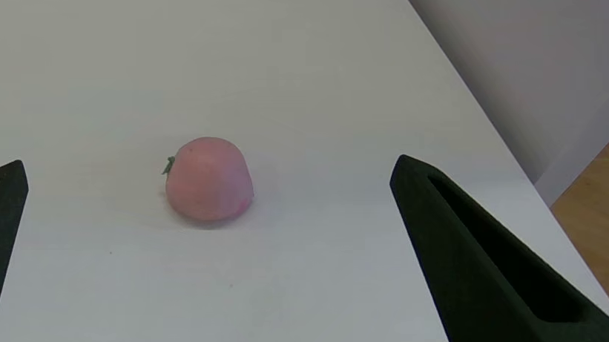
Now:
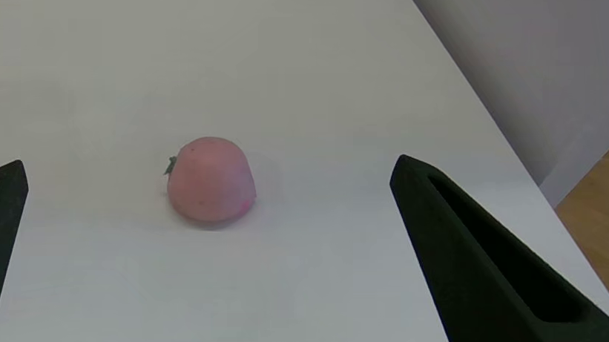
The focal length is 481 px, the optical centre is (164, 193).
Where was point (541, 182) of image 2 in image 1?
[536, 180]
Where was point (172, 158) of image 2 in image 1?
[170, 158]
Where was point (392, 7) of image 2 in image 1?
[389, 9]
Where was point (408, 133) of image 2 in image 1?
[405, 133]
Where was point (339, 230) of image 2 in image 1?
[336, 229]
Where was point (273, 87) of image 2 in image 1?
[271, 88]
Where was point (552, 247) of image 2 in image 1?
[548, 245]
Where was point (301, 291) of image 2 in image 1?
[299, 290]
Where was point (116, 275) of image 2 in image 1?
[115, 274]
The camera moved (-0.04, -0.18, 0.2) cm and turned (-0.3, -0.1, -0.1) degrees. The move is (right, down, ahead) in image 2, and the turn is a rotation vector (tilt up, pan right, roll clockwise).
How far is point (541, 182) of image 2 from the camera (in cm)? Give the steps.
Match in image 1: (536, 180)
Lens distortion: small
Without the rotation = (536, 180) rotated by (0.3, 0.1, 0.1) degrees = (537, 178)
Shift in x = 537 - 541 = -4 px, too small to triangulate
Estimated depth ~ 38.4 cm
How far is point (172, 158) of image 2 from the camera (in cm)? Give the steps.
Match in image 1: (170, 158)
Lens distortion: small
Without the rotation = (170, 158) rotated by (0.3, 0.1, 0.1) degrees = (171, 155)
Shift in y = 155 - 158 = -3 px, too small to triangulate
Estimated depth ~ 37.4 cm
